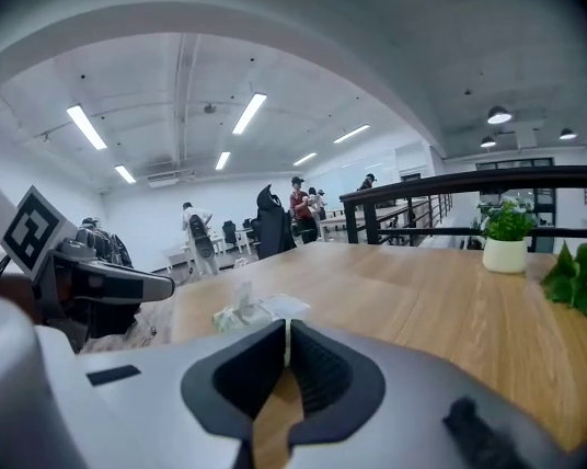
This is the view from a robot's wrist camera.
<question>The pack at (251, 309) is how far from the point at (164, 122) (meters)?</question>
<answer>approximately 4.426 meters</answer>
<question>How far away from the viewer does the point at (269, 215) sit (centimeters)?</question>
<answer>approximately 122.6 centimeters</answer>
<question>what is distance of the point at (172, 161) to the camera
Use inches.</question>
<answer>approximately 167.4 inches</answer>
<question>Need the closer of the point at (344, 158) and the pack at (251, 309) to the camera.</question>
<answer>the pack at (251, 309)</answer>
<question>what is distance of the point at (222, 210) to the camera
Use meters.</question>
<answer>approximately 5.335 meters</answer>
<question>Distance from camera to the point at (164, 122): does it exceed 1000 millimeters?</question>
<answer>yes</answer>
